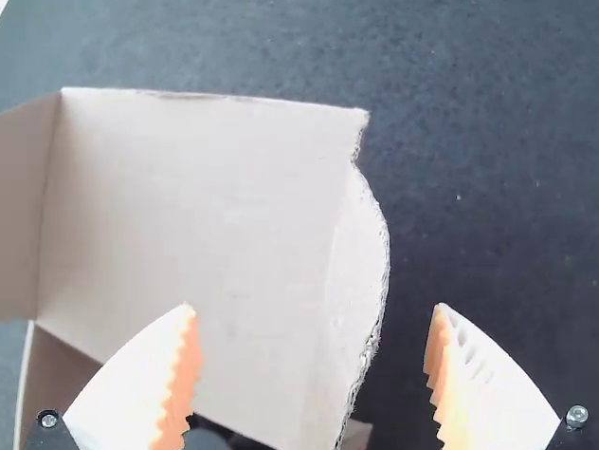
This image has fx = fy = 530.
the point at [93, 228] z-depth: 22.2 cm
lens-to-point at [582, 199] distance: 24.1 cm
the point at [471, 273] distance from lens: 25.6 cm
more remote of the point at [172, 208] and the point at [555, 206]: the point at [555, 206]
the point at [582, 199] / the point at [471, 273] distance: 7.5 cm
camera depth of the point at [326, 40]: 32.3 cm
depth of the point at [68, 365]: 27.1 cm
